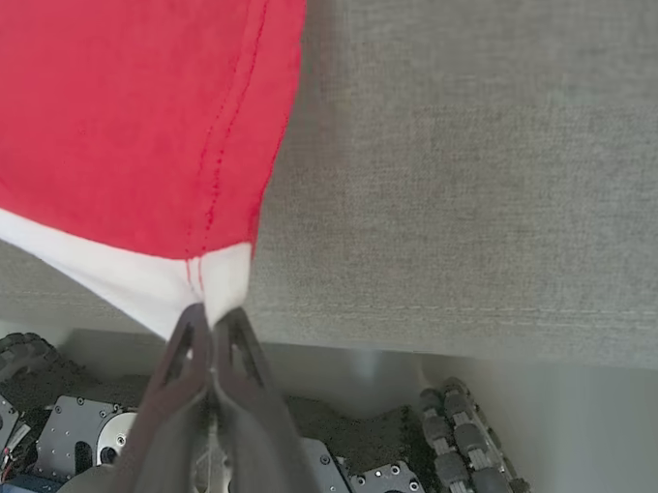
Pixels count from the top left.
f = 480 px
The spot at pixel column 652, row 272 is at a depth of 168 mm.
The z-distance from the camera to the spot at pixel column 590, row 254 is 170 mm.
The camera is separated from the spot at pixel column 340, row 301 by 181 mm.
The distance between the lens and the spot at pixel column 11, row 125 is 185 mm.
The spot at pixel column 326, row 27 appears at a camera distance of 174 mm.
Going straight from the spot at pixel column 594, row 127 to the spot at pixel column 286, row 243 covers 104 mm.
